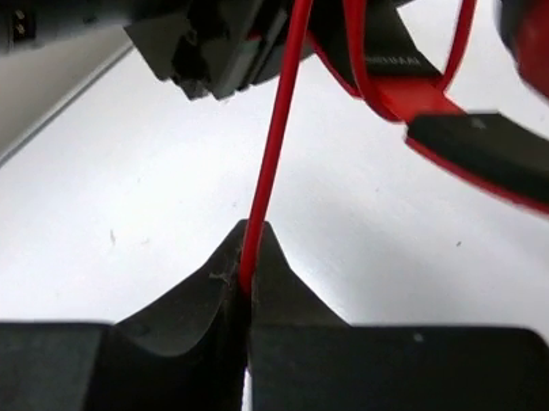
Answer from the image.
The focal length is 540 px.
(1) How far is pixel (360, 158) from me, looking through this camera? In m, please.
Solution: 0.456 m
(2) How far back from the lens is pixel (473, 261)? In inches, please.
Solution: 15.4 in
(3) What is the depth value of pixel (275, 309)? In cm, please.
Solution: 8.7 cm
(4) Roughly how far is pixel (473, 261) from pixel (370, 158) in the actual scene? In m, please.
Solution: 0.120 m
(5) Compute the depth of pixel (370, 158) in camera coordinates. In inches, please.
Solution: 17.9 in
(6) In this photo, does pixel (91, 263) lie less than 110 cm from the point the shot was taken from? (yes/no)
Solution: Yes
